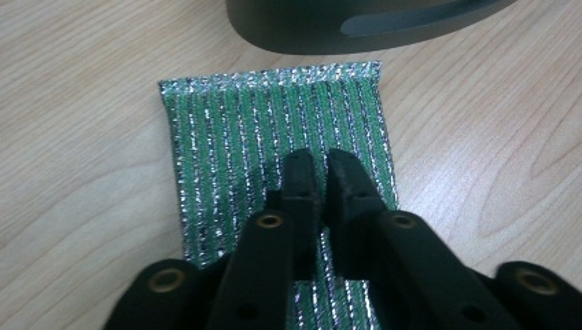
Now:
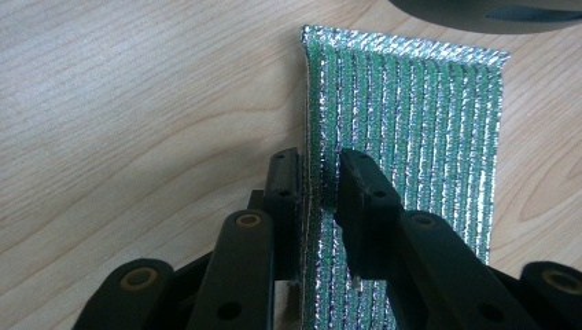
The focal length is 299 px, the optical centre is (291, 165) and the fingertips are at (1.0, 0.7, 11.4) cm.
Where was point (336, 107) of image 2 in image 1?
[209, 148]
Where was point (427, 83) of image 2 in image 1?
[301, 106]
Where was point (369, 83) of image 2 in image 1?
[241, 119]
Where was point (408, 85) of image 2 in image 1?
[282, 112]
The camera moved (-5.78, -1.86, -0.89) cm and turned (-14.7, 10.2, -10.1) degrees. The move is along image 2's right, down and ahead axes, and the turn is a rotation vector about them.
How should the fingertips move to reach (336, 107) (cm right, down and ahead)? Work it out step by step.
Same point in image 1: (209, 148)
Lens distortion: small
Corrected for the turn = (209, 148) rotated by (14.7, -10.2, 10.1) degrees = (154, 43)
Disparity in x = 154 - 336 = -182 px
Pixels from centre = 154 - 291 = -137 px
Depth = (focal length × move right - pixels from centre × move ahead) / disparity = (299 × (-5.78) - (-137) × (-0.89)) / (-182) = (-1728.22 - 121.93) / (-182) = -1850.15 / (-182) = 10.2 cm
Right of the camera = (x - centre x) × depth / focal length = (336 - 291) × 10.2 / 299 = 1.5 cm
Down from the camera = (y - centre y) × depth / focal length = (107 - 165) × 10.2 / 299 = -2.0 cm
Offset = (right, down, depth) - fingertips = (1.5, -2.0, 10.2) - (1.0, 0.7, 11.4) = (0.5, -2.7, -1.2) cm
Would the fingertips close on that exact spot? no
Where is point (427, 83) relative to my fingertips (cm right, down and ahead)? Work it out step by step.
Same point in image 1: (301, 106)
Lens distortion: small
Corrected for the turn = (301, 106) rotated by (14.7, -10.2, 10.1) degrees = (264, 18)
Disparity in x = 264 - 427 = -163 px
Pixels from centre = 264 - 291 = -27 px
Depth = (focal length × move right - pixels from centre × move ahead) / disparity = (299 × (-5.78) - (-27) × (-0.89)) / (-163) = (-1728.22 - 24.03) / (-163) = -1752.25 / (-163) = 10.8 cm
Right of the camera = (x - centre x) × depth / focal length = (427 - 291) × 10.8 / 299 = 4.9 cm
Down from the camera = (y - centre y) × depth / focal length = (83 - 165) × 10.8 / 299 = -3.0 cm
Offset = (right, down, depth) - fingertips = (4.9, -3.0, 10.8) - (1.0, 0.7, 11.4) = (3.9, -3.7, -0.6) cm
Would the fingertips close on that exact spot? no
